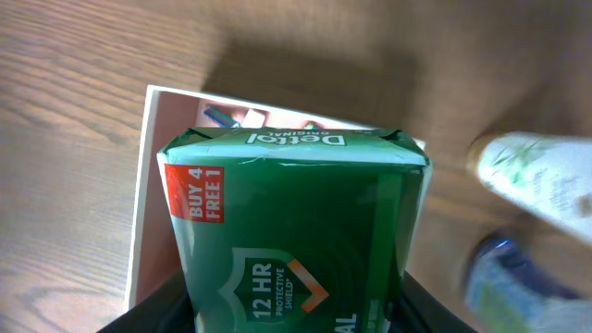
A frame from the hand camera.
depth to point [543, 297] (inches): 9
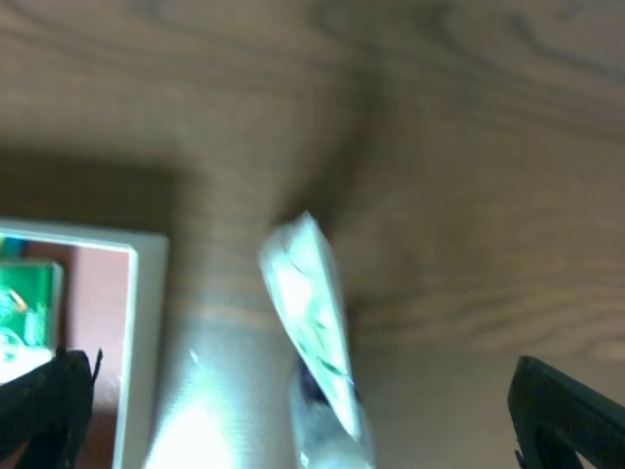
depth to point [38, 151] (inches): 13
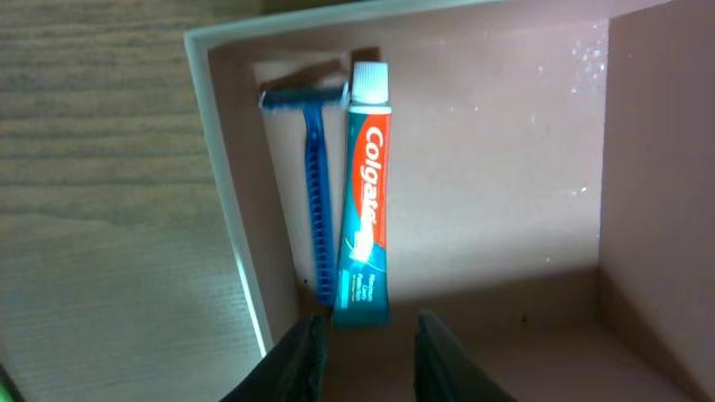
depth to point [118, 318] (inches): 8
